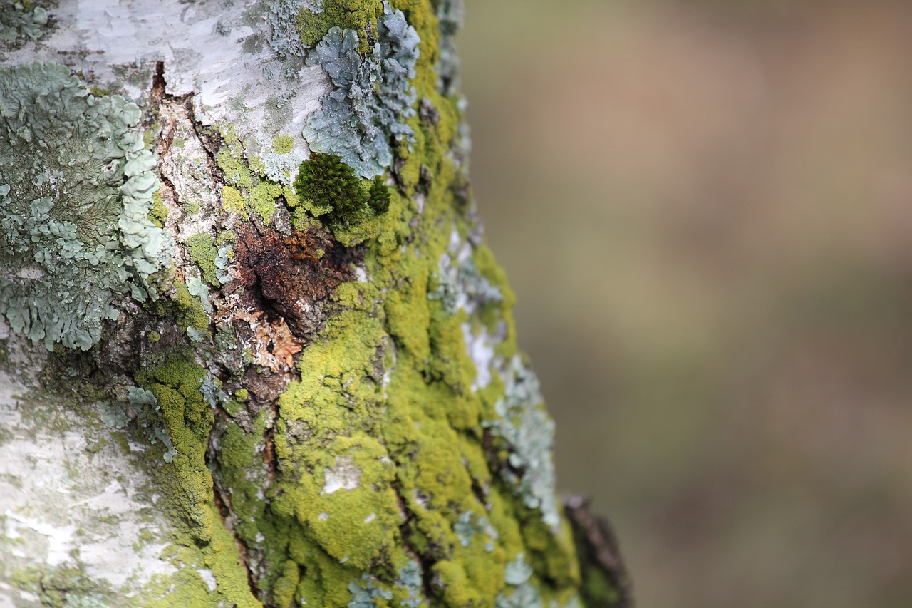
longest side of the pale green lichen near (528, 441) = 52 millimetres
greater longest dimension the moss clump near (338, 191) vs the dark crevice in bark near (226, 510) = the dark crevice in bark
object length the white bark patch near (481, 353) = 18 millimetres
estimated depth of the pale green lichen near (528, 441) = 235 millimetres
